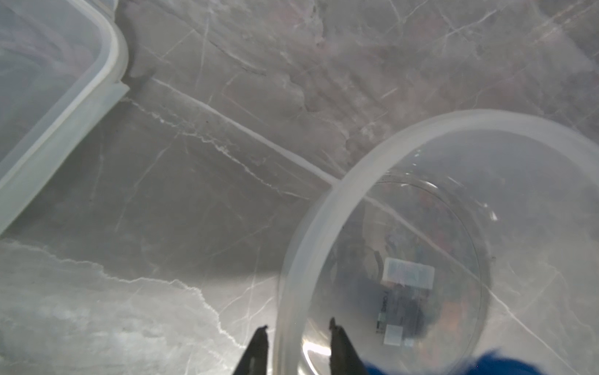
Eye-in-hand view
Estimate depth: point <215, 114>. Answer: Maybe 14.4 centimeters.
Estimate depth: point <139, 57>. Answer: Maybe 14.0 centimeters.
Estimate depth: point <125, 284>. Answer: Maybe 12.9 centimeters.
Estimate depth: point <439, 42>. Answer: Maybe 17.2 centimeters.
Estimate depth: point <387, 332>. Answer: Maybe 14.7 centimeters.
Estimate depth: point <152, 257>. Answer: Maybe 13.2 centimeters.
